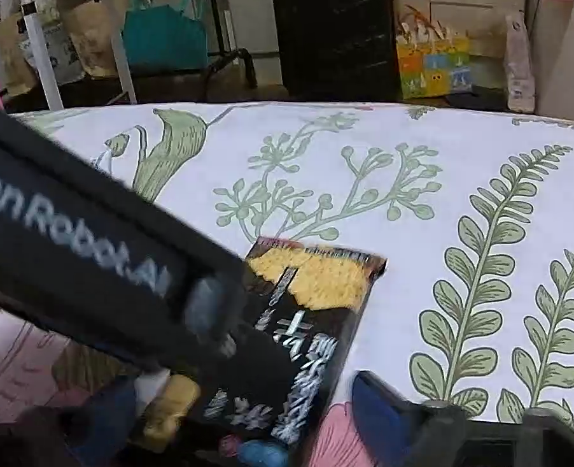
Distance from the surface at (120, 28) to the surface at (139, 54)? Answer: 0.158m
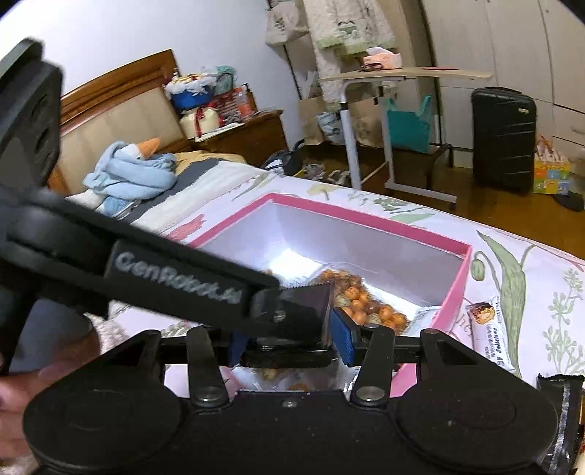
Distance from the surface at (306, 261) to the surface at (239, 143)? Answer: 0.968m
